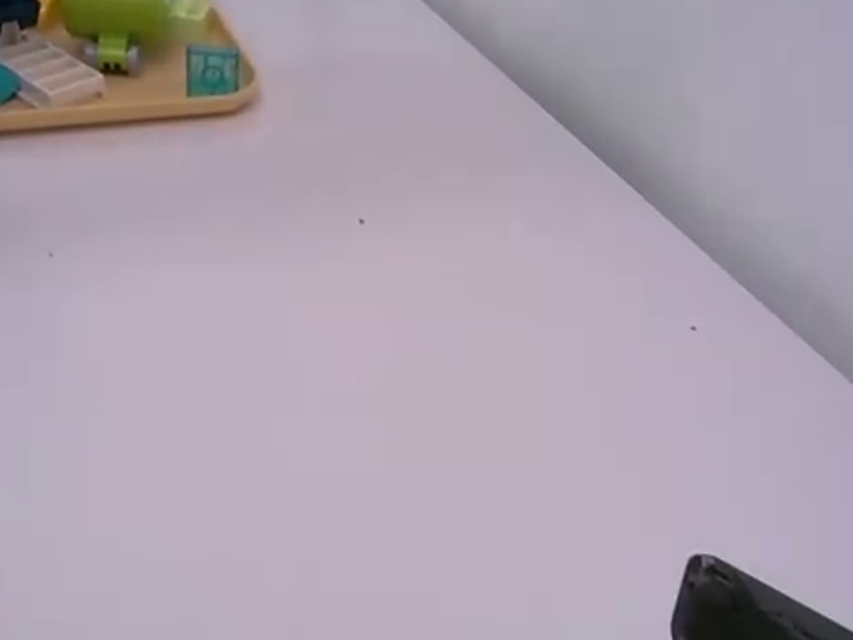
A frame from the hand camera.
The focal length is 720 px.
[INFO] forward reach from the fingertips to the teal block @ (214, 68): 406 mm.
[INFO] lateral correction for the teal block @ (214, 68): Left by 71 mm.
